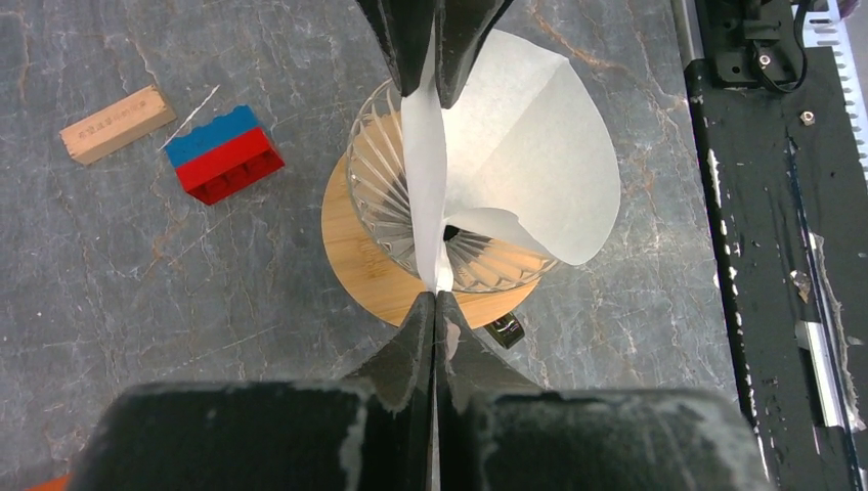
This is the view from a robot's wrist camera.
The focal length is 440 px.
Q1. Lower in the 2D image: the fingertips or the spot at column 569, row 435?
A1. the spot at column 569, row 435

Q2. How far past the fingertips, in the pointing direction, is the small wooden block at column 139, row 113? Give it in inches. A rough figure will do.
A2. about 8 in

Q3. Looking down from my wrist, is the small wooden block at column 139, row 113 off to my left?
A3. yep

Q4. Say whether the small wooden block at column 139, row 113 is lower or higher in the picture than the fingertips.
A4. higher

